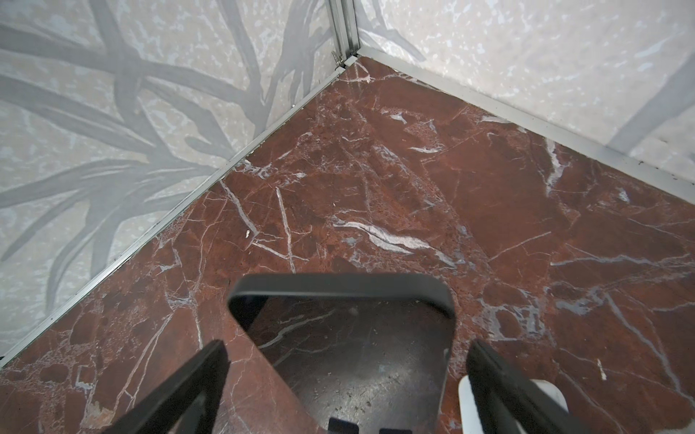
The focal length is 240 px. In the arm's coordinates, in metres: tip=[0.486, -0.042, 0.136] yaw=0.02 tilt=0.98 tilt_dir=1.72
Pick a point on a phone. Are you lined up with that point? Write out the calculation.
Phone: at (357, 357)
Spot straight below the gripper: (344, 357)
Error right in the picture: about 0.006 m
Error up in the picture: about 0.000 m
Picture right, in the arm's axes = (cos(yaw), sin(yaw)) = (cos(0.02), sin(0.02)) = (1.000, 0.020)
Picture up, in the arm's axes = (-sin(yaw), cos(yaw)) = (-0.020, 1.000)
Move = error right * picture right + error up * picture up = 0.006 * (1.000, 0.020) + 0.000 * (-0.020, 1.000) = (0.006, 0.000) m
Target = tip + move = (0.486, -0.042) + (0.006, 0.000) = (0.492, -0.042) m
Length of the move = sqrt(0.006^2 + 0.000^2) = 0.006 m
Lined up (within 0.02 m)? 0.006 < 0.02, so yes
